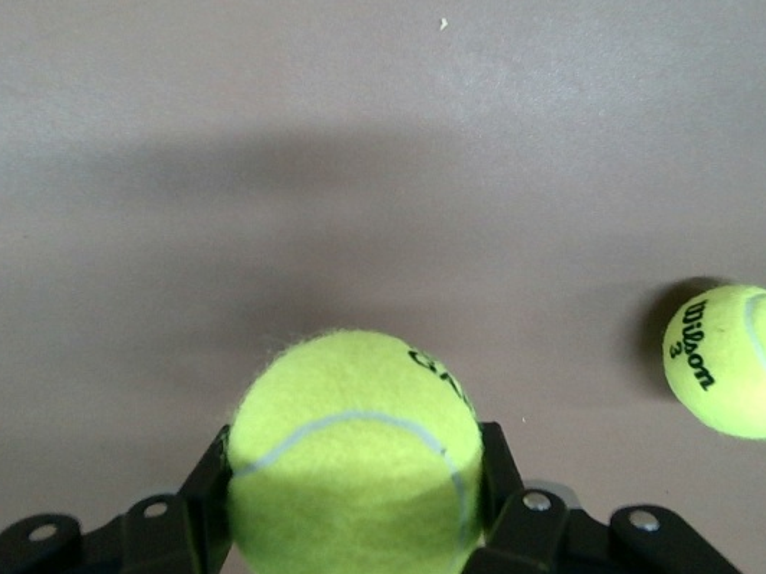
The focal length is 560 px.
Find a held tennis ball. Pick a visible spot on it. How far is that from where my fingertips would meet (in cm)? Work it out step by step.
Where the fingertips would meet: pixel (361, 446), depth ~ 16.4 cm
Held tennis ball: pixel (354, 459), depth ~ 11.3 cm
Forward = object depth - fingertip depth = 11.3 - 16.4 = -5.1 cm
Right of the fingertips ~ 0.2 cm
Down from the fingertips ~ -1.6 cm
Distance = sqrt(forward**2 + right**2 + down**2) = sqrt((-5.1)**2 + 0.2**2 + (-1.6)**2) = 5.3 cm
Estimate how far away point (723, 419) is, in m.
0.240
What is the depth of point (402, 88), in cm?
26.3
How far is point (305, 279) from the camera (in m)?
0.285
